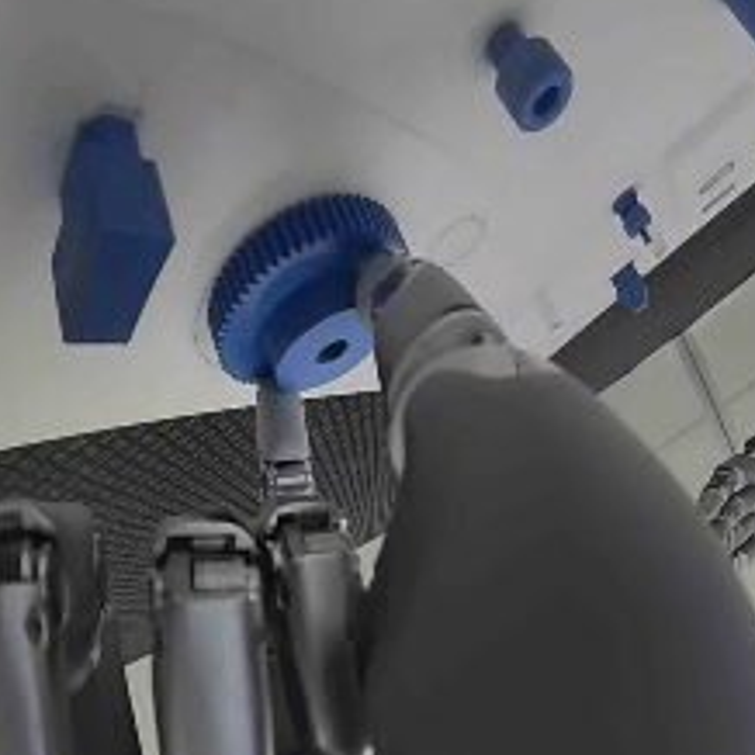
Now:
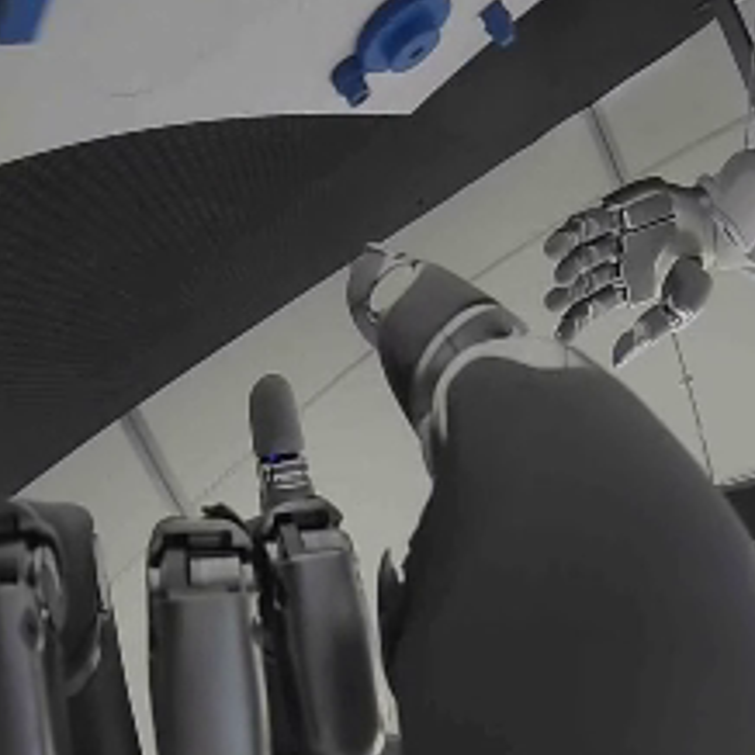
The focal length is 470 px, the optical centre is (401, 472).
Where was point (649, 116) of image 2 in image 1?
[740, 337]
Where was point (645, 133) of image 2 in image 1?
[738, 355]
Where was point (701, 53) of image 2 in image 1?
out of view
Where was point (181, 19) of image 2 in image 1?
hidden
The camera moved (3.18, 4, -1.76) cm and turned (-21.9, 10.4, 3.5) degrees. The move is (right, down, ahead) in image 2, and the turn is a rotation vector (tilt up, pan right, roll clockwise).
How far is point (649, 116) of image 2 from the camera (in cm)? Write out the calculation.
Match in image 1: (740, 337)
Lens distortion: too large to triangulate
Estimated depth ~ 118.1 cm
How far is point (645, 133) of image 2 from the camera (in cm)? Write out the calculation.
Match in image 1: (738, 355)
Lens distortion: too large to triangulate
Estimated depth ~ 121.6 cm
